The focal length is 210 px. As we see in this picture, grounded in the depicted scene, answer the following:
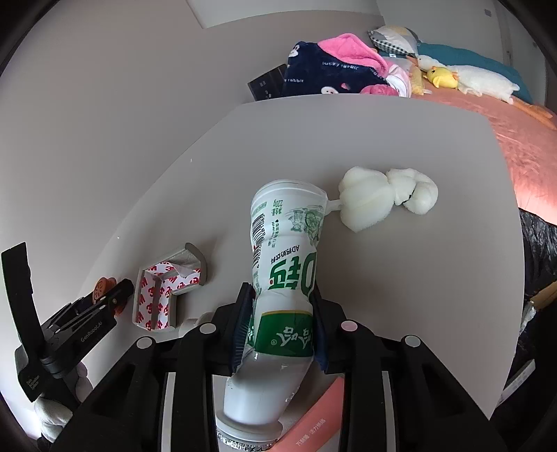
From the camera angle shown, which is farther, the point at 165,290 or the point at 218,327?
the point at 165,290

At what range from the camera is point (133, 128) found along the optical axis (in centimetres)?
26.6

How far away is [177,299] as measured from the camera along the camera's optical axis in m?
0.16

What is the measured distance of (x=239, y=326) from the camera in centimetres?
8.3

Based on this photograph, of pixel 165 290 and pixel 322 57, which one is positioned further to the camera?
pixel 322 57

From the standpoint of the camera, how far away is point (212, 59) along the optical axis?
32.2cm

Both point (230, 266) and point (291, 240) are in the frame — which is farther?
point (230, 266)

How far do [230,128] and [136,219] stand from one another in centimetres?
22.4

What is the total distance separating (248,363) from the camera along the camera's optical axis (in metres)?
0.08

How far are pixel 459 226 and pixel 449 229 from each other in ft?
0.04

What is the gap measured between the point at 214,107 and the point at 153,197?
232mm

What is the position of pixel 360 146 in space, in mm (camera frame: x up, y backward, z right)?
(90, -194, 83)

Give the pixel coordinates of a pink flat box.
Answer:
[313, 424]

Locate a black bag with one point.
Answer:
(537, 264)

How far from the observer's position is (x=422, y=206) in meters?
0.12

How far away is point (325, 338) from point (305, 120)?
276mm

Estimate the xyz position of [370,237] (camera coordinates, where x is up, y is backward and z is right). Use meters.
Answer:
(-0.003, -0.136, 0.062)

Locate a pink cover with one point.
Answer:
(515,125)

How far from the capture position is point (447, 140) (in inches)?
6.26

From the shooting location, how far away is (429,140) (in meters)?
0.17
